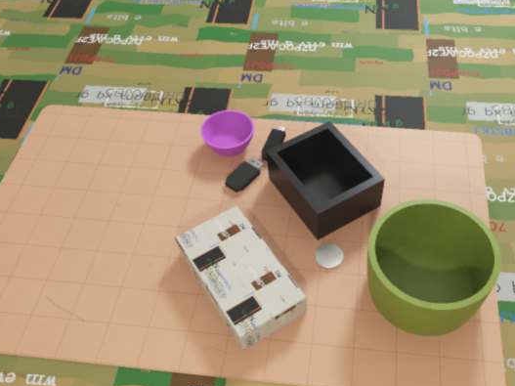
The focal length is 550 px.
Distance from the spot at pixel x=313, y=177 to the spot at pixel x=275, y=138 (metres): 0.062 metres
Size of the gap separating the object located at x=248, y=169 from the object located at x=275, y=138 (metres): 0.005 metres
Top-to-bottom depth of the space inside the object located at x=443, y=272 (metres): 0.051 metres
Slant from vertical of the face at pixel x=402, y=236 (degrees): 7°
